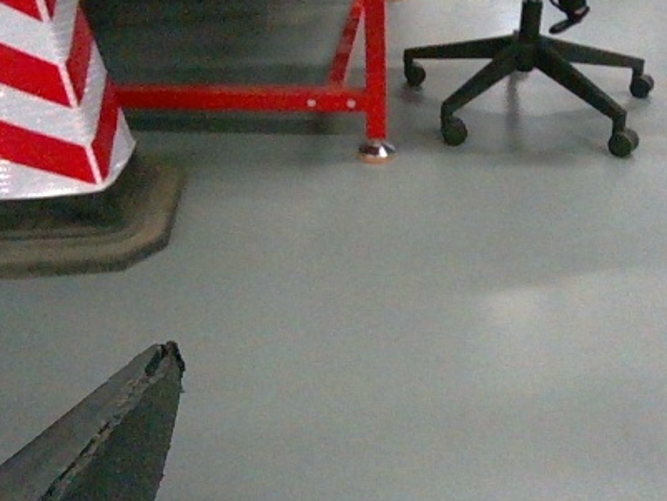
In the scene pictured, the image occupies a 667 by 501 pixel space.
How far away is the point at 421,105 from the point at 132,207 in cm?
79.3

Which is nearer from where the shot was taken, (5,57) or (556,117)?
(5,57)

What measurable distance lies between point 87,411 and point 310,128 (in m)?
1.527

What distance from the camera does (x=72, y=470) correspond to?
0.079 m

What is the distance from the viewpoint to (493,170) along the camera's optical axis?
1375 mm

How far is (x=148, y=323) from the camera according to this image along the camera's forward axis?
1.025 meters

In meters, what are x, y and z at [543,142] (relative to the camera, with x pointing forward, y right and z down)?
(1.483, 0.477, -0.246)

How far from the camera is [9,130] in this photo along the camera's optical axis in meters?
1.091

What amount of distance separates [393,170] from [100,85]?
0.584 metres

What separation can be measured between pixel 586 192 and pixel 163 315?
82.2 cm

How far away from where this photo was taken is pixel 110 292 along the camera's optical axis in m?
1.093

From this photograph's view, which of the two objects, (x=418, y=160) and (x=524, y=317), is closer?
(x=524, y=317)

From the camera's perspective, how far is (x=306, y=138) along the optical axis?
153.8 centimetres

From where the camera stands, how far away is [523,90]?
174.5 cm

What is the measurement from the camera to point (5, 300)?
42.89 inches

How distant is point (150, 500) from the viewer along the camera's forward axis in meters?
0.099

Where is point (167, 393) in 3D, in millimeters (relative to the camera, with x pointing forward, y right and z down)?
(102, -24, 21)

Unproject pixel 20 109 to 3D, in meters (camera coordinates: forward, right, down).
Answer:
(1.077, -0.491, -0.224)

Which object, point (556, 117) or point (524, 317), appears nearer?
point (524, 317)

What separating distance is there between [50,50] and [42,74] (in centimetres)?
4.0

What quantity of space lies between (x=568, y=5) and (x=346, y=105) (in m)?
0.610
